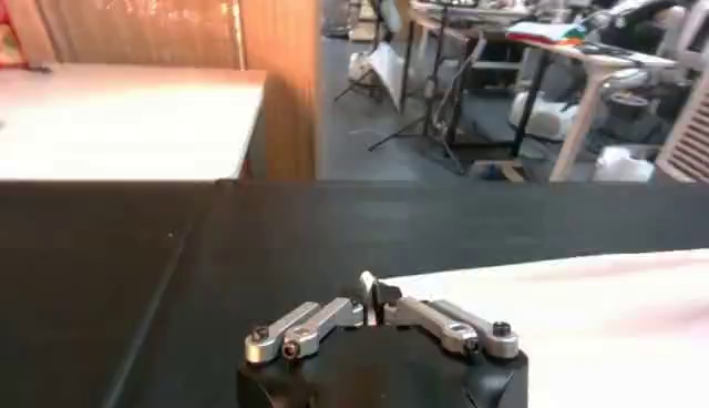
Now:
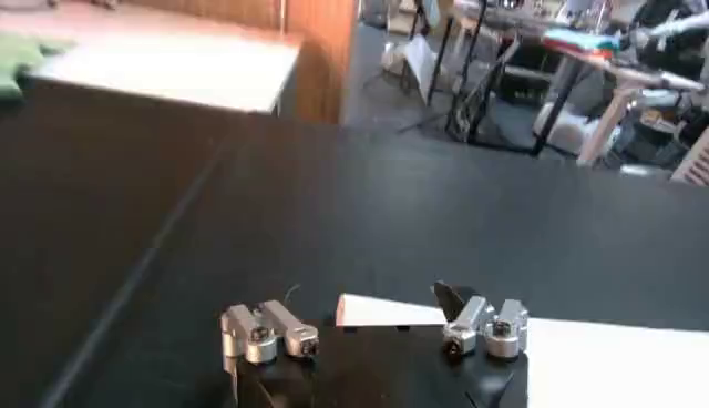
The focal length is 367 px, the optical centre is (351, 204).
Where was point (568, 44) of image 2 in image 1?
[534, 36]
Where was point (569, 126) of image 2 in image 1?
[545, 114]
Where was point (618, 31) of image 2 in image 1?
[578, 16]
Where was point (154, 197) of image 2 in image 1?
[104, 334]
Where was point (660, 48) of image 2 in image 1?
[619, 25]
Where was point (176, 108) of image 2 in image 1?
[128, 191]
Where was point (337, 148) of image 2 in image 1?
[321, 212]
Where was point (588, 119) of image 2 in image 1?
[564, 106]
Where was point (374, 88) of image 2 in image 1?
[346, 100]
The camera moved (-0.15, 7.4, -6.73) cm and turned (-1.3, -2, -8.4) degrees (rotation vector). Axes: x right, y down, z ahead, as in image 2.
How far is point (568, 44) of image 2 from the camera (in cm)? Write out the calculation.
In image 1: (534, 36)
Lens distortion: small
Without the rotation = (534, 36) rotated by (1.3, 2, 8.4) degrees = (576, 53)
Disparity in y = 53 - 44 = 9 px, too small to triangulate
Depth by eye ~ 171.1 cm
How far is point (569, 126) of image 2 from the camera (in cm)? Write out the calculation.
In image 1: (545, 114)
Lens distortion: small
Without the rotation = (545, 114) rotated by (1.3, 2, 8.4) degrees = (575, 134)
Disparity in y = 134 - 126 = 8 px, too small to triangulate
Depth by eye ~ 270.0 cm
